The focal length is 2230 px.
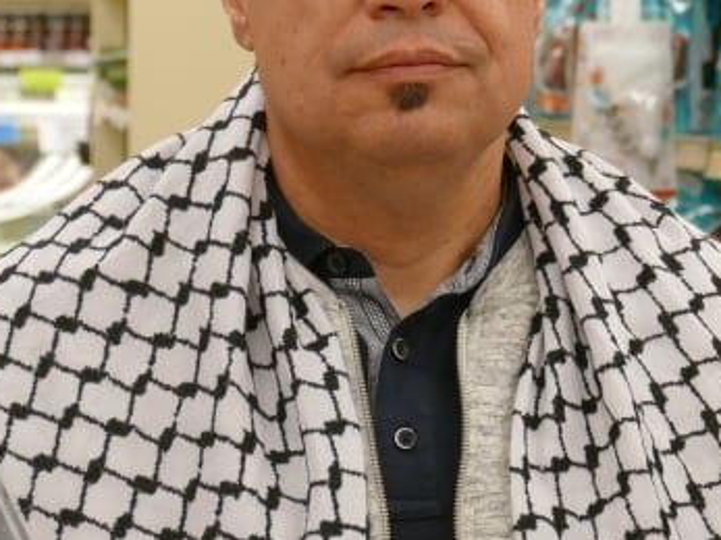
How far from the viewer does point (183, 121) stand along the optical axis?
17.5 feet

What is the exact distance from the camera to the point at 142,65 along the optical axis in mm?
5292

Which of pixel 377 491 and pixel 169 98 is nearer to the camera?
pixel 377 491

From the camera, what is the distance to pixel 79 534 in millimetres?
1687

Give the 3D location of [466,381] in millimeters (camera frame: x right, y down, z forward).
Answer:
(85, 89, 1789)

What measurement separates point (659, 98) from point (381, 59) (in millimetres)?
2096

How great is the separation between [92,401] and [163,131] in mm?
3612

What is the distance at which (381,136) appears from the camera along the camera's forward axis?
171 centimetres

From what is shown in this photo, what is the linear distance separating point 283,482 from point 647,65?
7.00 ft

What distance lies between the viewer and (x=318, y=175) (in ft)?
5.93

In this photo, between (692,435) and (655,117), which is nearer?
(692,435)

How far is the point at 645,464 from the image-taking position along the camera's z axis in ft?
5.76

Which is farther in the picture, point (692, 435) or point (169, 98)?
point (169, 98)

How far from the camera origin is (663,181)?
380 centimetres

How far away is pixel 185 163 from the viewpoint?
1.86 metres

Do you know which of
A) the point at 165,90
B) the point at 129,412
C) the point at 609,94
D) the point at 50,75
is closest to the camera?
the point at 129,412

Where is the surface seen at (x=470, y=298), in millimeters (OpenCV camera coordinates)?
(91, 23, 1849)

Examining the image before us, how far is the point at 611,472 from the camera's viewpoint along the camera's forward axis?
1.77 meters

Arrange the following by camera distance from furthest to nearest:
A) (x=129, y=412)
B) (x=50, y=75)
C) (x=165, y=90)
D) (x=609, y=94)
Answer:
(x=50, y=75), (x=165, y=90), (x=609, y=94), (x=129, y=412)

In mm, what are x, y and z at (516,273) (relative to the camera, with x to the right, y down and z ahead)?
(131, 3, 1876)

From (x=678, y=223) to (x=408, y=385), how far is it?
0.33 metres

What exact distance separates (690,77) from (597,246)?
251 cm

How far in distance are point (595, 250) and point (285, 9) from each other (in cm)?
34
